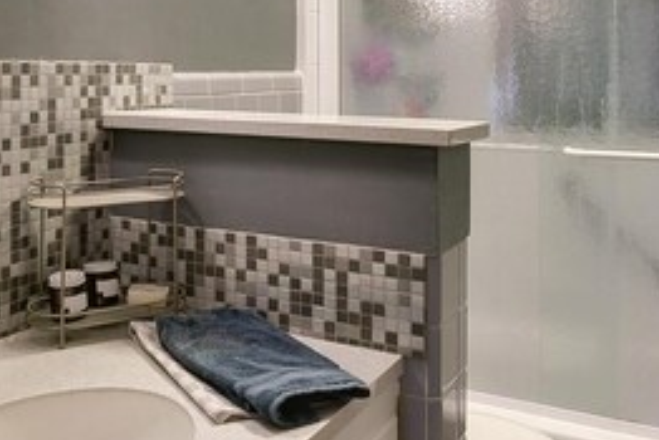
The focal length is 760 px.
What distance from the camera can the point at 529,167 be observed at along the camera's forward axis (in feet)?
7.20

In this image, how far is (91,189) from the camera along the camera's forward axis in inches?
51.0

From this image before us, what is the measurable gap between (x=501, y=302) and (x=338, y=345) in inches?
45.4

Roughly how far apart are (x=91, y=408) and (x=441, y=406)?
20.3 inches

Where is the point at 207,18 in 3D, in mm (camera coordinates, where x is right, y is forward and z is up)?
(-304, 1814, 499)

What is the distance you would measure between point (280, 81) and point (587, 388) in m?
1.19

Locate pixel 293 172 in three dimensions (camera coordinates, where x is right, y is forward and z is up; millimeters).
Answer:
(-62, 1235, 81)

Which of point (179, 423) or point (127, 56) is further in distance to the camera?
point (127, 56)

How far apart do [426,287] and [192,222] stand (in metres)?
0.43

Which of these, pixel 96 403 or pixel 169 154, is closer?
pixel 96 403

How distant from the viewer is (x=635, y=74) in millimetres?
2035

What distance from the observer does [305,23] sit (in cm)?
227

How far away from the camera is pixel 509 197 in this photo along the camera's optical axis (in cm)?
224

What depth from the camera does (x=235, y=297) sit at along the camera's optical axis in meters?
1.32

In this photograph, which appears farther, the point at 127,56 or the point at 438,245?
the point at 127,56

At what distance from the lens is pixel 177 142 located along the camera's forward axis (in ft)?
4.42

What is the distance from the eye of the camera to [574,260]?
2189 millimetres

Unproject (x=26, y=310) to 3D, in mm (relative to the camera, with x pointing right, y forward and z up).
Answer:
(-513, 1278, -148)

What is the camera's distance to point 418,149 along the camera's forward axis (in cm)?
114

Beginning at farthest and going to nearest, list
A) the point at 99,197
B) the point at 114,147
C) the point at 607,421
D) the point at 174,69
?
1. the point at 607,421
2. the point at 174,69
3. the point at 114,147
4. the point at 99,197

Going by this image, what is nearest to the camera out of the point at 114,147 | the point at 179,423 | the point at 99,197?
the point at 179,423

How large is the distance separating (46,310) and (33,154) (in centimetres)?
26

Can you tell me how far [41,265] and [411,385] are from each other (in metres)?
0.64
